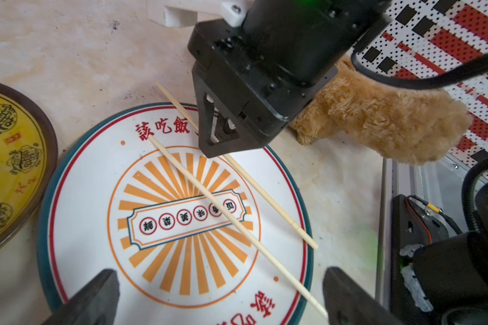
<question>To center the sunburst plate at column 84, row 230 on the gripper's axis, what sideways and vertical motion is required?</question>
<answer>In the tool frame, pointing the fingers straight at the sunburst plate at column 84, row 230 calls for a shift of 88 mm to the left and 27 mm down.</answer>
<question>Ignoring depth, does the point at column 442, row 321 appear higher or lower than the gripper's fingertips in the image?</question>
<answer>The point at column 442, row 321 is lower in the image.</answer>
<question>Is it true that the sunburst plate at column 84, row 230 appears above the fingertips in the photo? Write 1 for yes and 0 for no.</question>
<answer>1.</answer>
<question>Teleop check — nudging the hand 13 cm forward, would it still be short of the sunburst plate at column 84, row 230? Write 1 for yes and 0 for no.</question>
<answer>0</answer>
